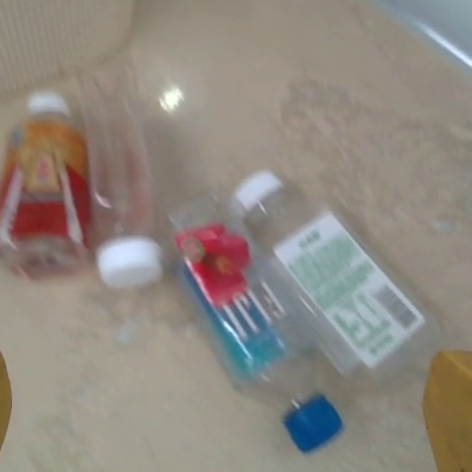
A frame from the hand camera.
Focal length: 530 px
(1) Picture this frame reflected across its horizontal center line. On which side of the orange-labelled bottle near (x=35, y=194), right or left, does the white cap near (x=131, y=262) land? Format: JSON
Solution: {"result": "right"}
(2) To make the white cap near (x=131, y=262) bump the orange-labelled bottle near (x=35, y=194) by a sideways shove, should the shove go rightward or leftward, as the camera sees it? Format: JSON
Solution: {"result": "leftward"}
